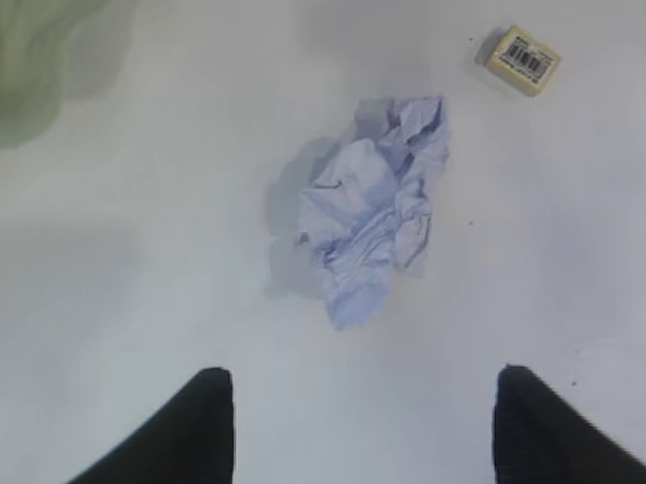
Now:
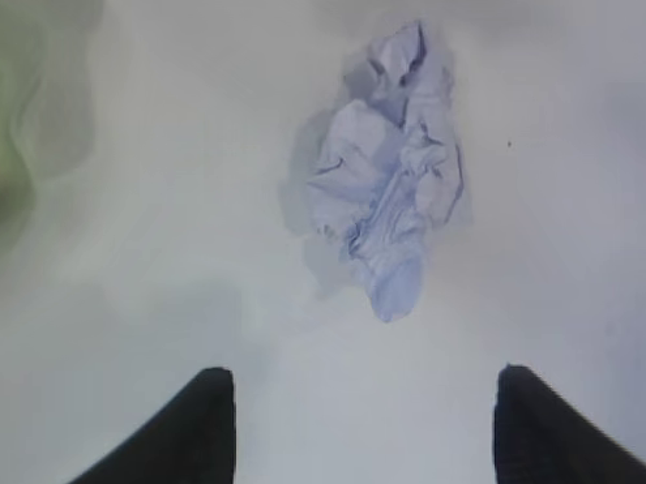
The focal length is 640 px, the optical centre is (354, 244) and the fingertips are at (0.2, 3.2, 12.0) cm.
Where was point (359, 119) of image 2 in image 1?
[366, 155]
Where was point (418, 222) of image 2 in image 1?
[390, 257]
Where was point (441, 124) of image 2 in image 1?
[434, 185]
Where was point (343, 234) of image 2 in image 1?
[317, 246]
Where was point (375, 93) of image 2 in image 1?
[382, 141]
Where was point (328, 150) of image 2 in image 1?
[331, 171]
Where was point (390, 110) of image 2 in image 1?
[392, 159]
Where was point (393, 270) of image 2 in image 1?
[356, 288]
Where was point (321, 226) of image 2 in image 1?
[300, 232]
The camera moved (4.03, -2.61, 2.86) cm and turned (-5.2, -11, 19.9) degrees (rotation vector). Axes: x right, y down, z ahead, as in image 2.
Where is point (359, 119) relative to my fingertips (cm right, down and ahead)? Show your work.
Same point in image 1: (366, 155)
Lens distortion: small
With the camera's turn undone = (366, 155) rotated by (5.2, 11, -19.9) degrees = (447, 73)
Shift in x = 447 - 359 = 88 px
Pixels from centre = 447 - 354 = 93 px
Depth = (focal length * move right - pixels from centre * move ahead) / shift = (640 * 4.03 - 93 * 2.86) / 88 = (2579.2 - 265.98) / 88 = 2313.22 / 88 = 26.3 cm
Right of the camera = (x - centre x) * depth / focal length = (359 - 354) * 26.3 / 640 = 0.2 cm
Down from the camera = (y - centre y) * depth / focal length = (119 - 244) * 26.3 / 640 = -5.1 cm
Offset = (right, down, depth) - fingertips = (0.2, -5.1, 26.3) - (0.2, 3.2, 12.0) = (0.0, -8.3, 14.3) cm
If I closed now, would that point be between the fingertips? no
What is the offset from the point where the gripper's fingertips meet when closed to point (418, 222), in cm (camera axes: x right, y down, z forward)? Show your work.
Same point in image 1: (390, 257)
Lens distortion: small
With the camera's turn undone = (390, 257) rotated by (5.2, 11, -19.9) degrees = (506, 164)
Shift in x = 506 - 418 = 88 px
Pixels from centre = 506 - 354 = 152 px
Depth = (focal length * move right - pixels from centre * move ahead) / shift = (640 * 4.03 - 152 * 2.86) / 88 = (2579.2 - 434.72) / 88 = 2144.48 / 88 = 24.4 cm
Right of the camera = (x - centre x) * depth / focal length = (418 - 354) * 24.4 / 640 = 2.4 cm
Down from the camera = (y - centre y) * depth / focal length = (222 - 244) * 24.4 / 640 = -0.8 cm
Offset = (right, down, depth) - fingertips = (2.4, -0.8, 24.4) - (0.2, 3.2, 12.0) = (2.2, -4.0, 12.4) cm
If I closed now, would that point be between the fingertips? no
